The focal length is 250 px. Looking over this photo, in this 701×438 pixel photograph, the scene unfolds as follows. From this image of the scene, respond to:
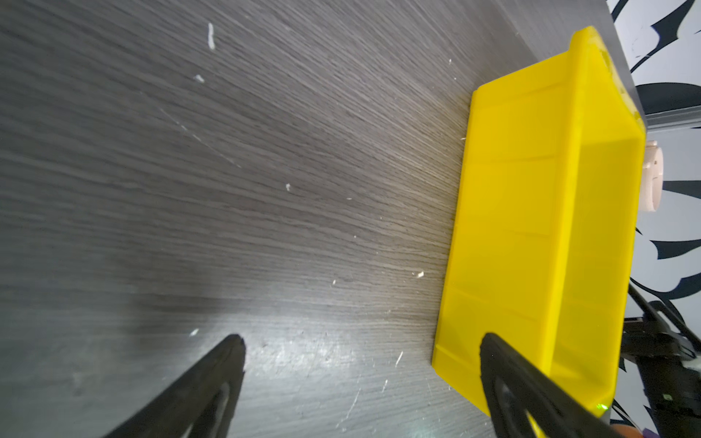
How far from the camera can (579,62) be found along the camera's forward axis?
140 mm

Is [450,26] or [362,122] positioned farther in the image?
[450,26]

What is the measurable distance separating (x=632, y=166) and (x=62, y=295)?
0.383 meters

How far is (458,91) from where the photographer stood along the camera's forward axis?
0.648 feet

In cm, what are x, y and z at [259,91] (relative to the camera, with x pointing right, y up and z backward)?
(-4.4, 5.5, -11.7)

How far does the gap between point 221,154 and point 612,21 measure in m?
0.677

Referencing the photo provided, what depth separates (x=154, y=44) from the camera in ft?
0.312

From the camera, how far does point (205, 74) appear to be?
10.4cm

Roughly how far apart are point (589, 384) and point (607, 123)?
0.213 m

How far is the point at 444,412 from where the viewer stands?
0.686 ft

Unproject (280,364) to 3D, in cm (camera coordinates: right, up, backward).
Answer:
(-3.8, -7.4, -12.8)

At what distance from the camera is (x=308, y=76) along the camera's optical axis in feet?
0.425

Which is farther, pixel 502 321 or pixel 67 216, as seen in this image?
pixel 502 321

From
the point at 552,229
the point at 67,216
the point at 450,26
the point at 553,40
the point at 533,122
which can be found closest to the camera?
the point at 67,216

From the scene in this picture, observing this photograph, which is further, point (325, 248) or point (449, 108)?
point (449, 108)

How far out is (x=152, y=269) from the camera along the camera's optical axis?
98 mm

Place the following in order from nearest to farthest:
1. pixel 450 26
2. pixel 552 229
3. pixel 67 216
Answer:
pixel 67 216, pixel 552 229, pixel 450 26

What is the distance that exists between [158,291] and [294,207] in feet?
0.212

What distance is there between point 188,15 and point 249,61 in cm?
2.6

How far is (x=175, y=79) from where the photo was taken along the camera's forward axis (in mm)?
99

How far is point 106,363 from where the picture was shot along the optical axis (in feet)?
0.300

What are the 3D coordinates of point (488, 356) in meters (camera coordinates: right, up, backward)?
(0.049, -0.048, -0.089)

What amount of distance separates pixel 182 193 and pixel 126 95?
0.038 meters
